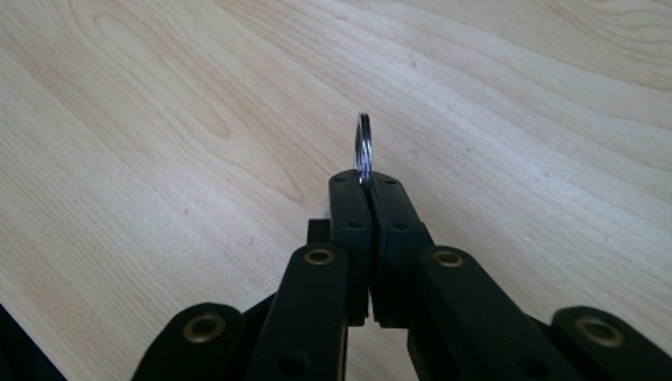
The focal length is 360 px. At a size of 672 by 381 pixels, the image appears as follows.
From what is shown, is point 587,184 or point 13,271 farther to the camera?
point 13,271

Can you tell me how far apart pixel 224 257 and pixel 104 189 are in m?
0.07

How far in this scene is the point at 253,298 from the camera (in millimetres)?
156

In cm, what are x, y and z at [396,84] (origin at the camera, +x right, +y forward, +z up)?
(2.7, 16.1, 4.8)

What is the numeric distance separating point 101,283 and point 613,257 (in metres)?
0.22

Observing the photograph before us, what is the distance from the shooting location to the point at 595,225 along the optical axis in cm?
14.4

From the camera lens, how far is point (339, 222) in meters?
0.08

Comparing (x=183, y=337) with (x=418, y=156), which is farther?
(x=418, y=156)

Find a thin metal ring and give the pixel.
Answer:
[363,146]

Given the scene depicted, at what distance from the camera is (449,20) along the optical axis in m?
0.16

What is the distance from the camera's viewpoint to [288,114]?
6.52 inches

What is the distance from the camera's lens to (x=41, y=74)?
186 mm

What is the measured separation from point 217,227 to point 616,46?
19.1 centimetres

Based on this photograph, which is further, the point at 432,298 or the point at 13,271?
the point at 13,271

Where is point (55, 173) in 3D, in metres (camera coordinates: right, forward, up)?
(-0.141, 0.177, 0.009)

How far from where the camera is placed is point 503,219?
0.15 m

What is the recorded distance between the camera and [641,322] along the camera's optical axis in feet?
0.45

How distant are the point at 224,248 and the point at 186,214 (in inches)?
0.98
